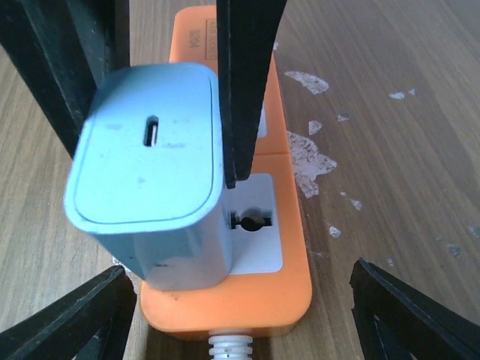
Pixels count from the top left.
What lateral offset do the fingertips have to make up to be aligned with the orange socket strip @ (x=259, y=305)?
4 mm right
